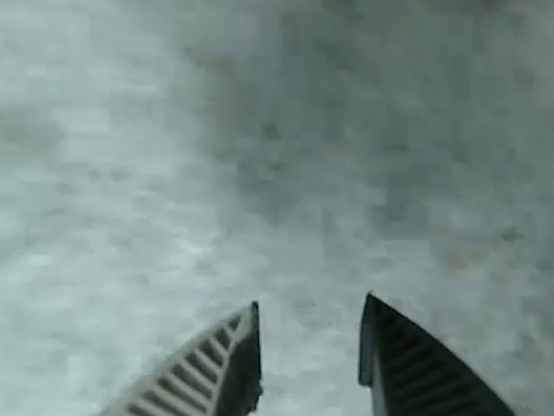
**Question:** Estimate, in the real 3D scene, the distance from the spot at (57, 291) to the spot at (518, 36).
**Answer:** 0.125 m or so.

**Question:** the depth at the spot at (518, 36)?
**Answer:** About 0.124 m.

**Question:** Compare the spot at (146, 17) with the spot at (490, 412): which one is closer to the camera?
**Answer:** Closer: the spot at (490, 412)

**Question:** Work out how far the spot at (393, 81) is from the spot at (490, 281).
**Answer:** I'd say 0.054 m.

